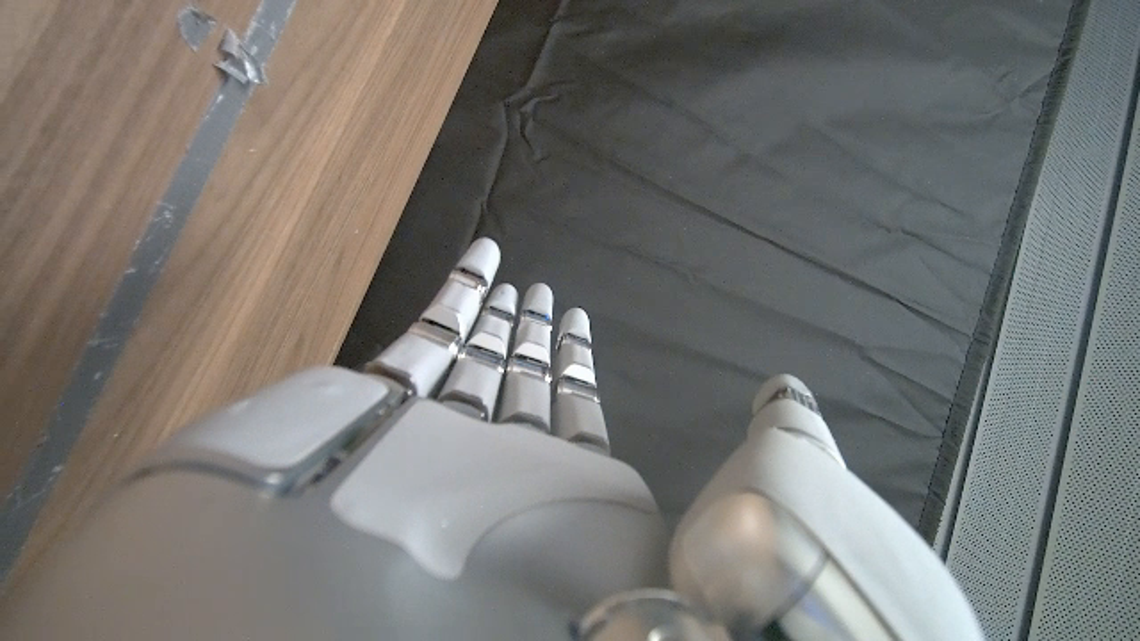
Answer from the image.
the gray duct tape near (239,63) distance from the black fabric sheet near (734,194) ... 0.535 m
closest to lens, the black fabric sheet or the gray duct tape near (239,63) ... the gray duct tape
